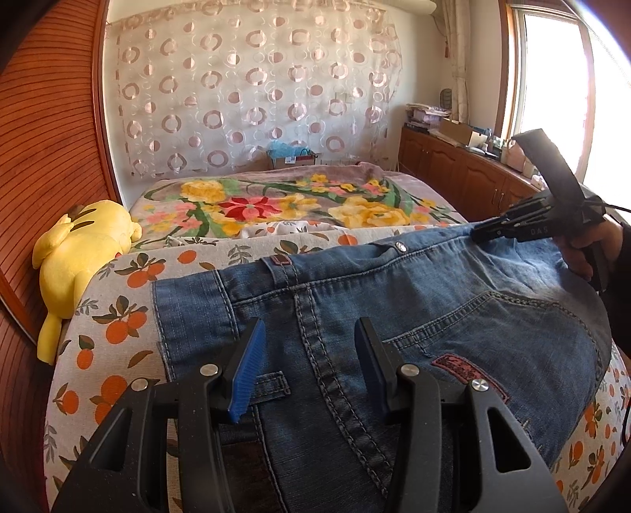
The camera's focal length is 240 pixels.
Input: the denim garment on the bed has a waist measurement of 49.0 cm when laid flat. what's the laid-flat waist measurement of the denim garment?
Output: its laid-flat waist measurement is 49.0 cm.
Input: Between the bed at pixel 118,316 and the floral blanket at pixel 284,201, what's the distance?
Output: 0.810 m
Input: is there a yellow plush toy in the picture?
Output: yes, there's a yellow plush toy on the left side of the bed.
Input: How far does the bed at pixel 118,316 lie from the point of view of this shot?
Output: 0.160 m
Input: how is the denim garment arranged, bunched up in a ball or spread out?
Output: spread out
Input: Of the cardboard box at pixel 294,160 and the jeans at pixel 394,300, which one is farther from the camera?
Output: the cardboard box
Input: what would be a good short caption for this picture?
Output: gripper over denim on a bed
